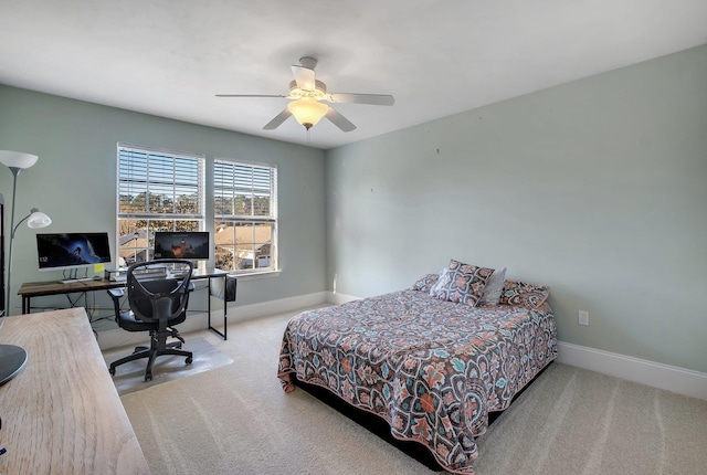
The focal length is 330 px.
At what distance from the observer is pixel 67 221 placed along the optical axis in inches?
130

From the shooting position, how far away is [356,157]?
498 centimetres

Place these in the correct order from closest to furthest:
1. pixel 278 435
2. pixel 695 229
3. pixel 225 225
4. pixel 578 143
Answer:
pixel 278 435 → pixel 695 229 → pixel 578 143 → pixel 225 225

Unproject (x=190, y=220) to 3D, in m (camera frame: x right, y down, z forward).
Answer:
(-2.05, -0.21, 4.13)

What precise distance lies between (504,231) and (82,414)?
3.51 metres

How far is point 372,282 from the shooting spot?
4809mm

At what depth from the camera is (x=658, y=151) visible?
8.55ft

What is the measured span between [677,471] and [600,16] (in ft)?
8.70

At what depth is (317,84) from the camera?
2451mm

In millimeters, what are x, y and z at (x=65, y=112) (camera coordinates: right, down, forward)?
(-2848, -1241, 3258)

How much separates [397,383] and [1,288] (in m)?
1.83

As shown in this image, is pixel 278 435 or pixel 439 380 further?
pixel 278 435

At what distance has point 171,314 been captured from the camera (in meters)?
2.93

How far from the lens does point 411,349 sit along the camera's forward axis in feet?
6.51

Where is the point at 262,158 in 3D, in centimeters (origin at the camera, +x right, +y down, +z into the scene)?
(-131, -113, 471)

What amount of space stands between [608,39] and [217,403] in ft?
12.6

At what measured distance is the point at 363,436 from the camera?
2049mm

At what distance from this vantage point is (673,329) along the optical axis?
2.57 m

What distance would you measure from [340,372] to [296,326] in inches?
23.4

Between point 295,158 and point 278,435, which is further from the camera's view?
point 295,158

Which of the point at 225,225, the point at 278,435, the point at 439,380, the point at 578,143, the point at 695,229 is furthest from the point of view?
the point at 225,225

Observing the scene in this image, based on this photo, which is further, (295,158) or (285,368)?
(295,158)

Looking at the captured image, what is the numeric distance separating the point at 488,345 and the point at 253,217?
3.61m
